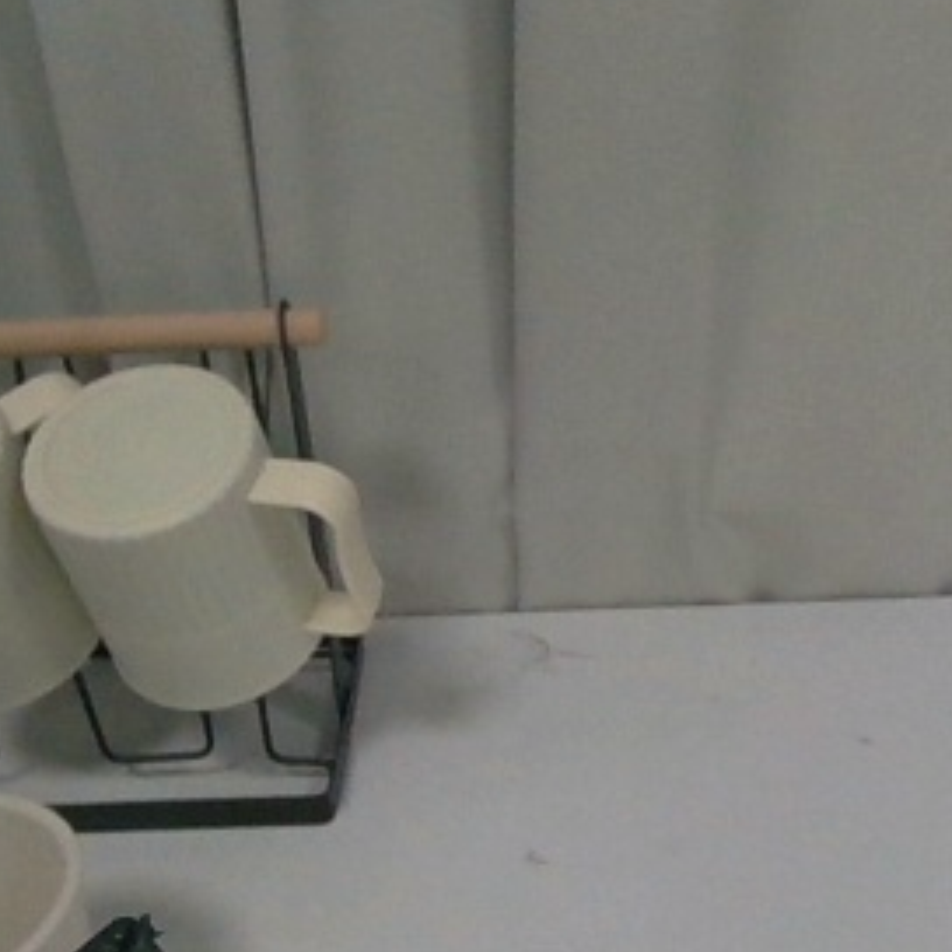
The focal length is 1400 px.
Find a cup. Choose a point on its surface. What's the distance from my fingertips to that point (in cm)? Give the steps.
Where the fingertips would meet: at (670, 925), depth: about 10.0 cm
Cup: at (166, 509), depth: about 42.2 cm
Forward = object depth - fingertip depth = 42.2 - 10.0 = 32.2 cm
Right of the fingertips: about -12.7 cm
Down from the fingertips: about -5.4 cm
Distance = sqrt(forward^2 + right^2 + down^2) = sqrt(32.2^2 + (-12.7)^2 + (-5.4)^2) = 35.0 cm
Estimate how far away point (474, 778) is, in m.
0.54
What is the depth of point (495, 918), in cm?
47.5
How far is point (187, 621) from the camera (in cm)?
45.2
